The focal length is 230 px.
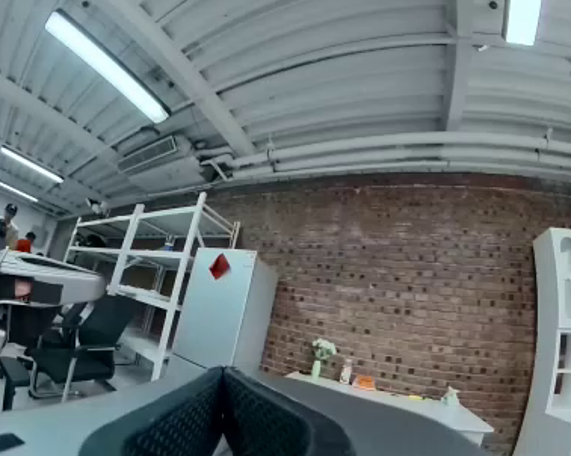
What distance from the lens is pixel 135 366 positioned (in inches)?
73.10

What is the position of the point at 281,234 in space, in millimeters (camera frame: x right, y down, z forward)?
(-33, 63, 2200)

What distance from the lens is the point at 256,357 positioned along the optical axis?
5.198ft

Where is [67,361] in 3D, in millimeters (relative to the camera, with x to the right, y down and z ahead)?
(-1454, 901, 936)

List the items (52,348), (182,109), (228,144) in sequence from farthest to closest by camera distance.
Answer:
(228,144) → (182,109) → (52,348)

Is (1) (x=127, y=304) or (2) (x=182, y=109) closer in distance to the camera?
(1) (x=127, y=304)

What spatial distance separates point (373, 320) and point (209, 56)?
2.389m

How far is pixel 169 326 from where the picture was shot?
1406 mm

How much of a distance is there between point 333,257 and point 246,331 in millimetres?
948

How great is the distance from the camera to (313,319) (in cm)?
178.1

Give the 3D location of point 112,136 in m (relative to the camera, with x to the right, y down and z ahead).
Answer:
(-2.130, -1.272, 2.345)

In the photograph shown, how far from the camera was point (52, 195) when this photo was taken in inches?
146.51

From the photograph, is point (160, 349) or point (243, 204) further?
point (243, 204)

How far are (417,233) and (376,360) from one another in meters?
1.015

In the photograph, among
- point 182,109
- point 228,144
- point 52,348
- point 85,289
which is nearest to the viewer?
point 85,289

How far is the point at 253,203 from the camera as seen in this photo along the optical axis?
97.52 inches

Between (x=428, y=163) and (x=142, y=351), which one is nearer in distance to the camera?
(x=142, y=351)

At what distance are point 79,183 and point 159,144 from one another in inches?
113.20

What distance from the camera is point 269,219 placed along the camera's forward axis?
2320mm

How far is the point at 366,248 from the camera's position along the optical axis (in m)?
1.894

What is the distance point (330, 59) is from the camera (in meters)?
1.583

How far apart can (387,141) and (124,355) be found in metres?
3.546

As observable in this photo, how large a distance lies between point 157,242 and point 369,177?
8.516ft
